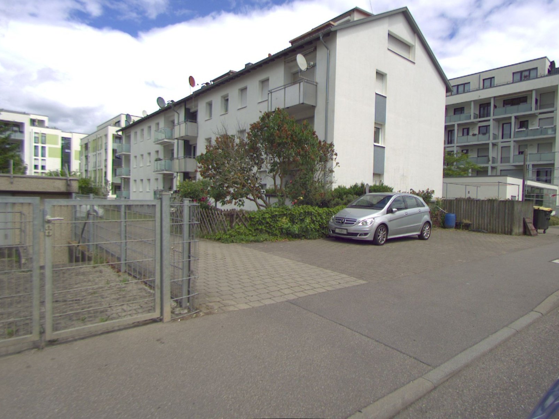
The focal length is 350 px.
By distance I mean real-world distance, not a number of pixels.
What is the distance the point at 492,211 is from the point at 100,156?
213ft

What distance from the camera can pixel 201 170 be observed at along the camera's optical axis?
10.5 meters

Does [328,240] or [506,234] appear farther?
[506,234]

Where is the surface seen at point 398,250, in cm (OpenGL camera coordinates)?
(308, -103, -891)

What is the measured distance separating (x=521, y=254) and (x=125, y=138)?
44.7 meters

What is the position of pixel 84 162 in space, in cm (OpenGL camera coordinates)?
(-4126, 963, -7488)

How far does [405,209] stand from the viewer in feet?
36.2

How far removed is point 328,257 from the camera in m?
7.62

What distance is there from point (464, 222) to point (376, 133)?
21.6 feet

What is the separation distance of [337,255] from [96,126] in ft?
272

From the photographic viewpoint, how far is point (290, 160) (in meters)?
11.1

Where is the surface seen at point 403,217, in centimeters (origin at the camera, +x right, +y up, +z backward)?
(395, -23, -1091)

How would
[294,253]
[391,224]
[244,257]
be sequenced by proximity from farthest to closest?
[391,224] → [294,253] → [244,257]

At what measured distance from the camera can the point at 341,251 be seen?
8510mm

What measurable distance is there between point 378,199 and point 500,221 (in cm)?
743

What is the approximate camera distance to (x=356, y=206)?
10.8 m

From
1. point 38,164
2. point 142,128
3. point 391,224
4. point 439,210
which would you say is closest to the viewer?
point 391,224

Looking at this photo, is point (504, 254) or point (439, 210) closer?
point (504, 254)

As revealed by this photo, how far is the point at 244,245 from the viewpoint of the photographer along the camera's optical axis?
8887mm

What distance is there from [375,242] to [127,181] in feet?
134

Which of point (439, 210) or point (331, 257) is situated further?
point (439, 210)

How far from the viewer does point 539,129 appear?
38.6 meters

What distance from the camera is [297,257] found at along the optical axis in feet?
24.9
